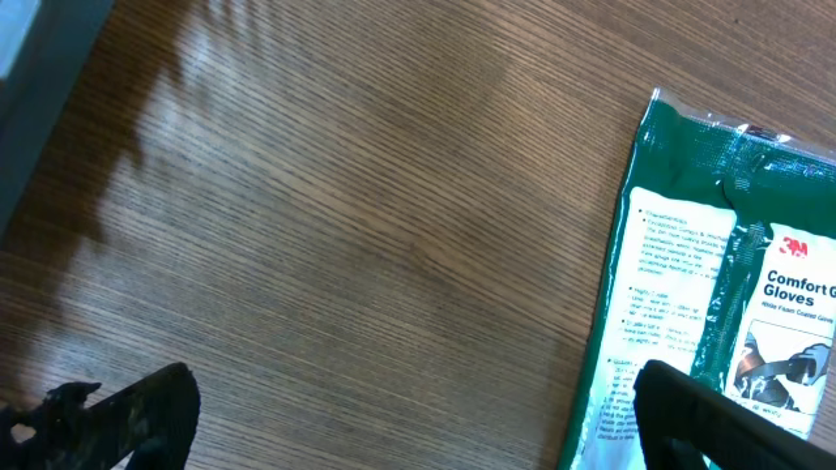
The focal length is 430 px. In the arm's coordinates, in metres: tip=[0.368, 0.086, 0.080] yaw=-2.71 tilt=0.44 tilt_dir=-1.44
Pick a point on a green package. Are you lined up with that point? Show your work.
Green package: at (719, 293)
Going straight down, the gripper lands at: (387, 303)
Gap right in the image ≈ 0.160 m
Gap up in the image ≈ 0.003 m
Image right, in the arm's axes = (cos(yaw), sin(yaw)) = (cos(-2.71), sin(-2.71)) = (-0.908, -0.418)
Image up, in the arm's axes = (-sin(yaw), cos(yaw)) = (0.418, -0.908)
Move = gap right · image right + gap up · image up = 0.160 · (-0.908, -0.418) + 0.003 · (0.418, -0.908) = (-0.144, -0.070) m
Goal = tip + move = (0.368, 0.086) + (-0.144, -0.070) = (0.224, 0.016) m
Length of the move = √((-0.144)² + (-0.070)²) = 0.160 m
Lined up (within 0.02 m)? 0.160 ≥ 0.02, so no
